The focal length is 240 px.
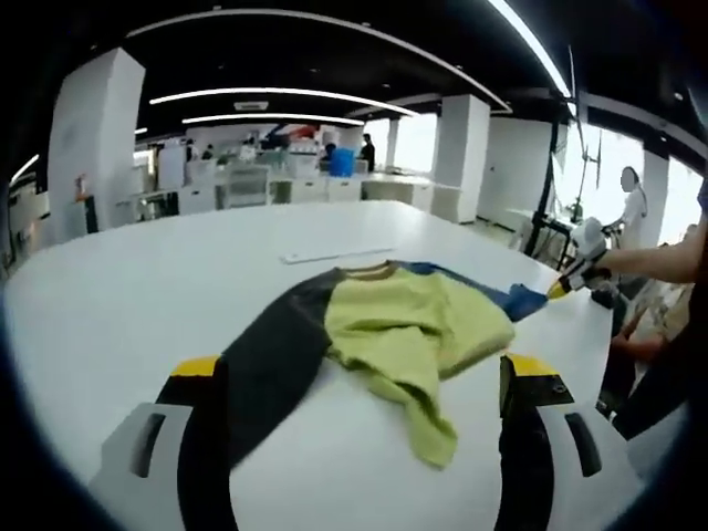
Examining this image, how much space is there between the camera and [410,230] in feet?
2.560

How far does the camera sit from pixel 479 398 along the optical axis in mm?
207

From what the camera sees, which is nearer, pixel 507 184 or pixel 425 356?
pixel 425 356

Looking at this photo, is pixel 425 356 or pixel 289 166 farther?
pixel 289 166

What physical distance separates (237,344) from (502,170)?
5.104m

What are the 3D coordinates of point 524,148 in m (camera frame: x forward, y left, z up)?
(3.374, -3.133, 2.171)

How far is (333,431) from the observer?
6.80 inches

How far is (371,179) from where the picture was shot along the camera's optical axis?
2.684 meters

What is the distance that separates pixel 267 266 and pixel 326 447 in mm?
383

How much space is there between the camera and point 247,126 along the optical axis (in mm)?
4873

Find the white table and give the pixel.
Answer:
(133,287)

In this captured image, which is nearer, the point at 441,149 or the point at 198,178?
the point at 198,178

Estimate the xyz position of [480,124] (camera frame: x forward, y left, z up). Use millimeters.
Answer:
(3437, -2182, 2536)

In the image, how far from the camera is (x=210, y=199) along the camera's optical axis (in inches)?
71.55

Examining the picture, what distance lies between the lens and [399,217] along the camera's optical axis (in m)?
0.949

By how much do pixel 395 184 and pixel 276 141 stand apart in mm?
4001

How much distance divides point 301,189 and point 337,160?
0.615m

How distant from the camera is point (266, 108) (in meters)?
4.691
